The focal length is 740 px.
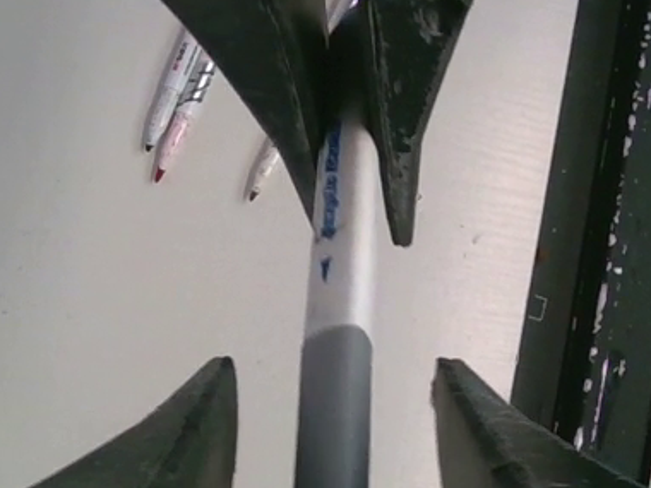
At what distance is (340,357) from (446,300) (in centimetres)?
27.1

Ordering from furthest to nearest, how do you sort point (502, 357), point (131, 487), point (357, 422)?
point (502, 357), point (357, 422), point (131, 487)

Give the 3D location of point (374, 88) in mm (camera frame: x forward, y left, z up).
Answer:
(142, -9, 29)

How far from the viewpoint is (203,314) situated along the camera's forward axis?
36.9 cm

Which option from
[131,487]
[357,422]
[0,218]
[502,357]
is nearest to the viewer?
[131,487]

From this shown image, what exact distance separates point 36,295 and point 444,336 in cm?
20.6

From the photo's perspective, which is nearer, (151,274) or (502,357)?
(151,274)

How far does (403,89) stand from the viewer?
0.14 meters

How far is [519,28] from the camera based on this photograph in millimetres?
403

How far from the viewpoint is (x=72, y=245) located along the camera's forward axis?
1.189 ft

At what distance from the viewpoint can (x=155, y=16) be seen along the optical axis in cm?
37.4

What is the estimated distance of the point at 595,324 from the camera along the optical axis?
1.303 feet

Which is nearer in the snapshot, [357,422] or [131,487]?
[131,487]

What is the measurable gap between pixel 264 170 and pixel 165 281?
0.243ft

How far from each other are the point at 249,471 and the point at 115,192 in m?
0.15

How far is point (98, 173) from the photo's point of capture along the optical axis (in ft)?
1.20

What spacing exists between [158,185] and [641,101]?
26.6cm

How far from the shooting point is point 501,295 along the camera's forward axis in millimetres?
392

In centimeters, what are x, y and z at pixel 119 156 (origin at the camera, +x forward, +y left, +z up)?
(36.8, 10.1, 4.2)

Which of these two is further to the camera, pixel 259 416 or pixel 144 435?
pixel 259 416

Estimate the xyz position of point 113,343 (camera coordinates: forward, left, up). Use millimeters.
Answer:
(362, 104, -49)

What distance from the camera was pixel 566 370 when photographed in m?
0.40

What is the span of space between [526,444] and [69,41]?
335 millimetres
